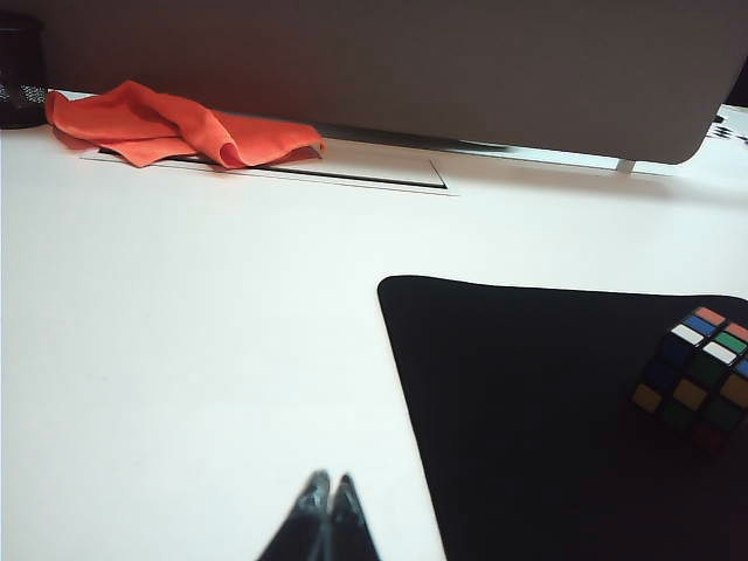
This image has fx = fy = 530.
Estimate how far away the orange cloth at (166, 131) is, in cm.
55.5
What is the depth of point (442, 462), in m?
0.280
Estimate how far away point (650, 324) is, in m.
0.435
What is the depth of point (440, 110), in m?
0.695
